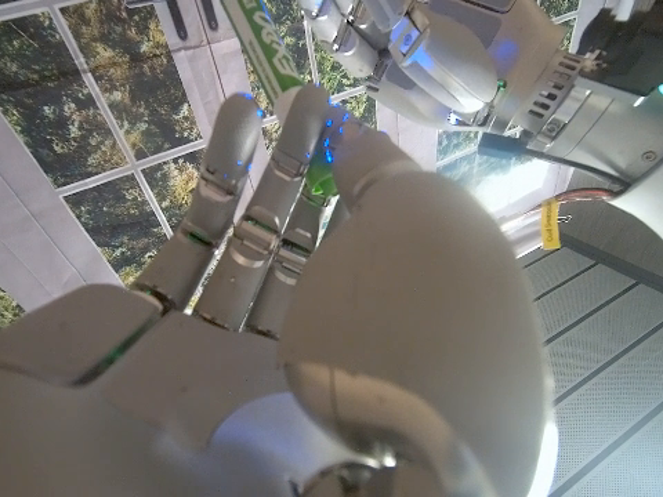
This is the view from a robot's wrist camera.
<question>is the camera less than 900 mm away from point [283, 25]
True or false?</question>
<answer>True</answer>
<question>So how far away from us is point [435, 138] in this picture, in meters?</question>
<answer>0.722</answer>
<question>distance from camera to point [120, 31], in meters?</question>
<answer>0.393</answer>
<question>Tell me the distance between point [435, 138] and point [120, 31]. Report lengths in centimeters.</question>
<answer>60.6</answer>
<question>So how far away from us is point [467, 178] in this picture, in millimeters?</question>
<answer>830</answer>
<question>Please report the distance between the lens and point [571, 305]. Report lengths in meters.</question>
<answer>1.786</answer>
